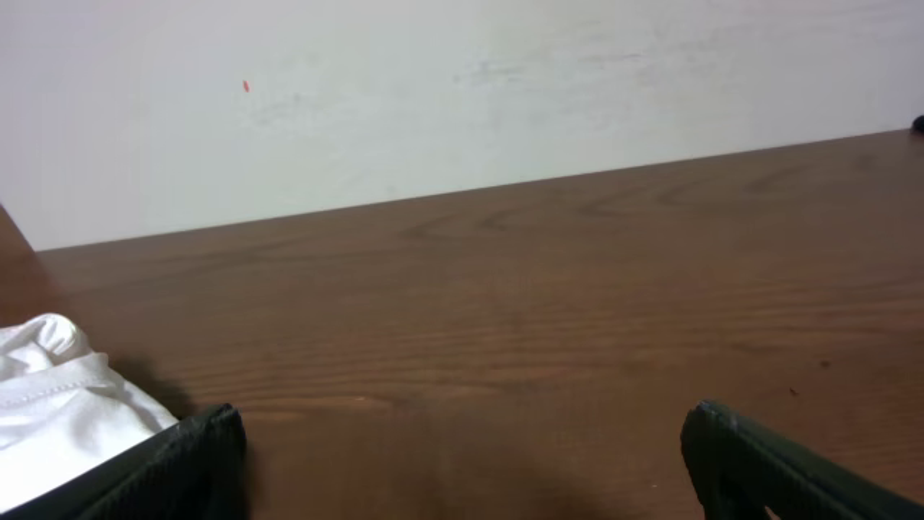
(1) Would a 2 in advance of the TCP along its approach vector fall short of the white cloth at (78, 413)?
(A) No (B) Yes
Solution: (B)
(2) Sideways, where's the white cloth at (78, 413) compared to the fingertips?
(A) 7.0 in left (B) 7.0 in right
Solution: (A)
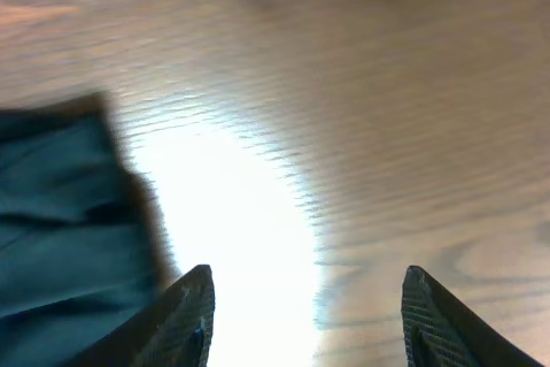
(3) Would a 4.7 in advance of the TCP along its approach vector fall short of the black cloth at (51, 274)?
(A) No (B) Yes
Solution: (A)
(4) Sideways, where's the black cloth at (51, 274) compared to the fingertips?
(A) 5.8 in left (B) 5.8 in right
Solution: (A)
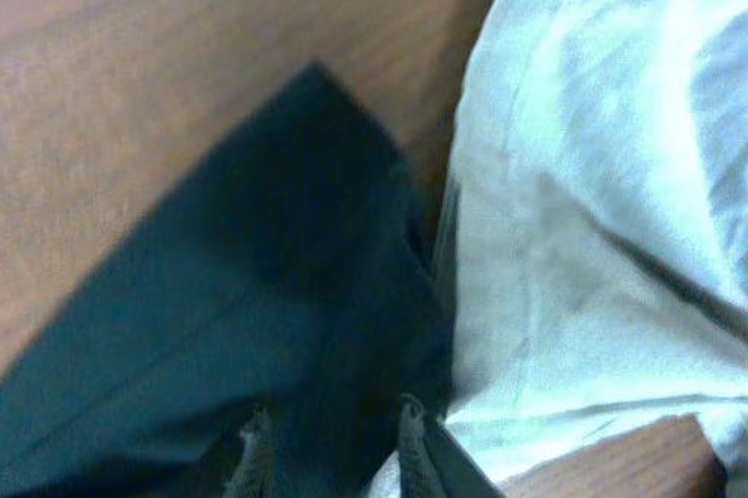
(5) Would a 5.5 in advance of the TCP along its approach vector fall short of the black cloth at (258, 303)?
(A) No (B) Yes
Solution: (A)
(6) Sideways, where's the white cloth at (635, 140) compared to the fingertips?
(A) 3.4 in left (B) 3.4 in right
Solution: (B)
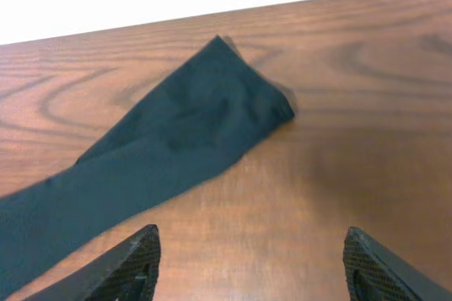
(7) Would a 5 in advance of the TCP along its approach vector fall short of the black cloth at (214, 108)?
(A) Yes (B) No
Solution: (A)
(8) Sideways, where's the black cloth at (214, 108) compared to the fingertips?
(A) 1.4 in left (B) 1.4 in right
Solution: (A)
